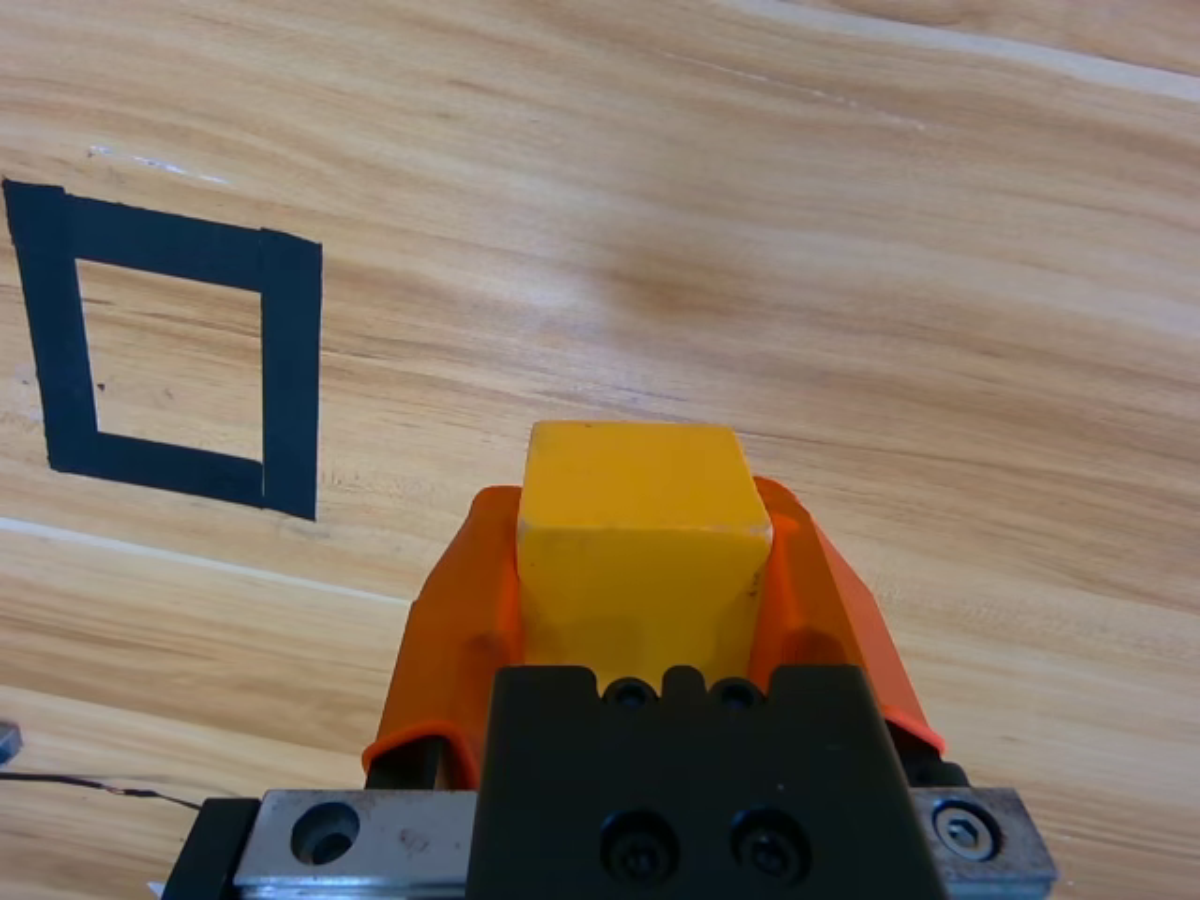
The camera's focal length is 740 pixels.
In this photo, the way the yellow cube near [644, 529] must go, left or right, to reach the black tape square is left.
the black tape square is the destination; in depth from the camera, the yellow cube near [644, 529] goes farther
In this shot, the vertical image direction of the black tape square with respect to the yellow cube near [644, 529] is up.
